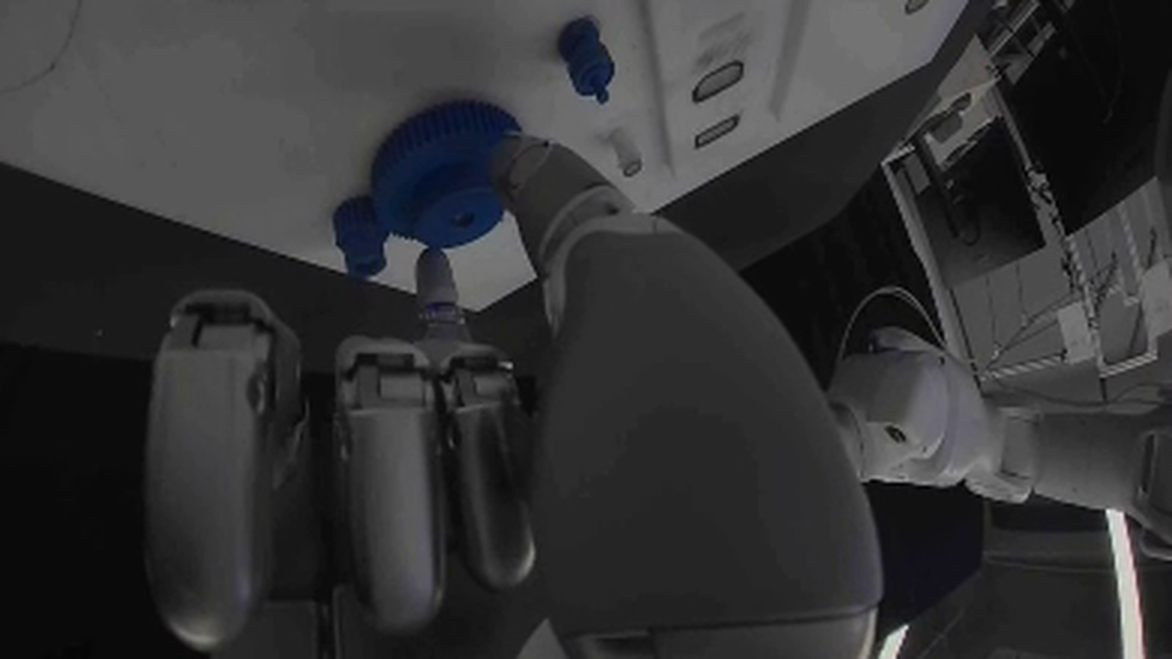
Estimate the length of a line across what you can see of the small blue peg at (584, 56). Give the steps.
Physical size ≈ 2.2 cm
Opposite edges: (570, 25), (604, 99)
Size in pixels = √((604 − 570)² + (99 − 25)²) = 81 px
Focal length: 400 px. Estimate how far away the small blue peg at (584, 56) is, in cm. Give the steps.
Depth = focal length × physical size ÷ size in pixels = 400 × 2.2 ÷ 81 = 10.9 cm
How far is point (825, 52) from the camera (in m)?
0.152
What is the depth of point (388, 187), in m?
0.130
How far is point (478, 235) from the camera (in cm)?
16.2
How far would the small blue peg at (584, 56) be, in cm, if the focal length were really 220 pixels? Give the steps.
Depth = focal length × physical size ÷ size in pixels = 220 × 2.2 ÷ 81 = 6.0 cm
